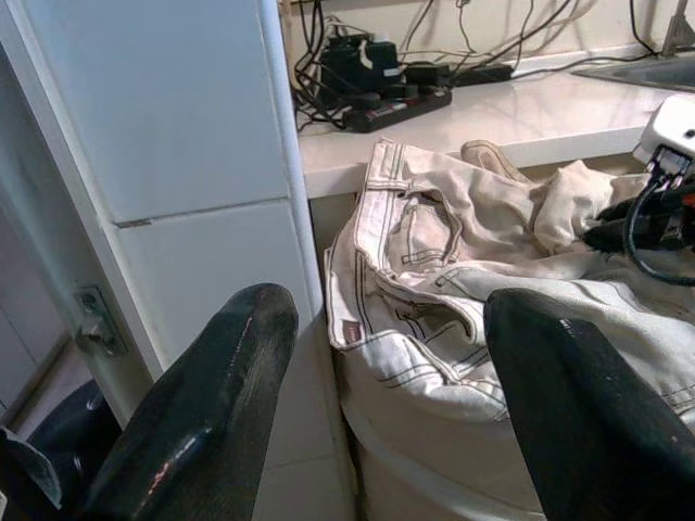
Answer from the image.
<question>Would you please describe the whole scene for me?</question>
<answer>Two dark gripper fingers reach into view in front of a white tiled wall and a pale pair of jeans with dark stitching. Behind the jeans is a light countertop with a tangle of black cables and dark electronic devices, and part of a metal sink is visible at the upper right. On the left, there is a door with a metal latch fitting.</answer>
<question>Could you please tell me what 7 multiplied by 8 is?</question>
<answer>7 multiplied by 8 is 56.</answer>
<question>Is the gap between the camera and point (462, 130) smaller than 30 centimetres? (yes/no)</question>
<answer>no</answer>
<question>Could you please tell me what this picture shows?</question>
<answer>It shows a pair of pale jeans draped over a light-coloured surface beside a white tiled wall, with two dark gripper fingers in the foreground.</answer>
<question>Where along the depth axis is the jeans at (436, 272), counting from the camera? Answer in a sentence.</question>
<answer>The jeans at (436, 272) sits about 32.9 centimetres away.</answer>
